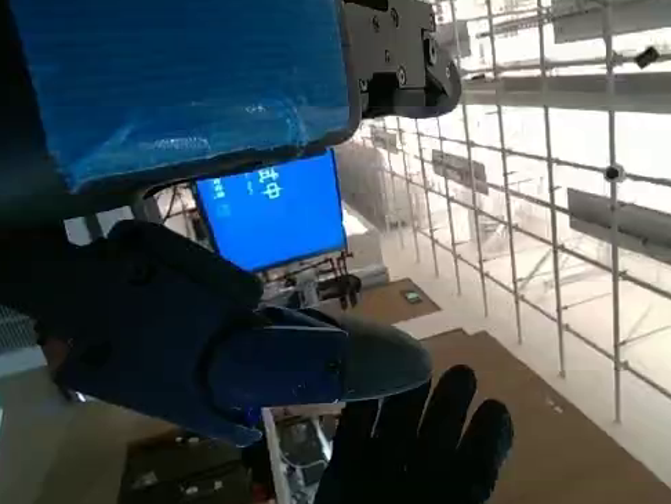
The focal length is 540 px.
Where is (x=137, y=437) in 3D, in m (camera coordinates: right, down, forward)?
(-1.127, 1.055, 3.149)

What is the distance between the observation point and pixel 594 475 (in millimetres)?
2692

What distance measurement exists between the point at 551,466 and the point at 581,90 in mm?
2136

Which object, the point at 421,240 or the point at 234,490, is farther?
the point at 421,240

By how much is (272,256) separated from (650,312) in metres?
2.69

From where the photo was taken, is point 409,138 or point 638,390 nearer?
point 638,390

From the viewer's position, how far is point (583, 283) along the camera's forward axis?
366.8cm

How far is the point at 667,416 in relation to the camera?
298.9 cm

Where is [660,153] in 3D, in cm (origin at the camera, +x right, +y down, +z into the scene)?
(172.2, -51.9, 276.2)

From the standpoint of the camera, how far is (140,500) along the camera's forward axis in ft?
9.09

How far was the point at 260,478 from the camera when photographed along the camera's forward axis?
288.5 cm

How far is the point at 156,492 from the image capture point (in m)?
2.81

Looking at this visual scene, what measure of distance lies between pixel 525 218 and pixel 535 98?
0.98 meters

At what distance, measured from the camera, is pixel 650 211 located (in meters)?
2.92

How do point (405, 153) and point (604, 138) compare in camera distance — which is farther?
point (405, 153)

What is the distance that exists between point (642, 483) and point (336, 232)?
225.8 cm

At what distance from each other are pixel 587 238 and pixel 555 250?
31.1 cm

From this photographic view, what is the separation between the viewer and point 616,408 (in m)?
3.08

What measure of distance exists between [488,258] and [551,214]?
98.5cm

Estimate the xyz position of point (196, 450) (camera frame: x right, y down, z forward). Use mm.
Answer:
(-772, 1110, 3074)

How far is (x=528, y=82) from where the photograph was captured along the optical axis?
358.1cm
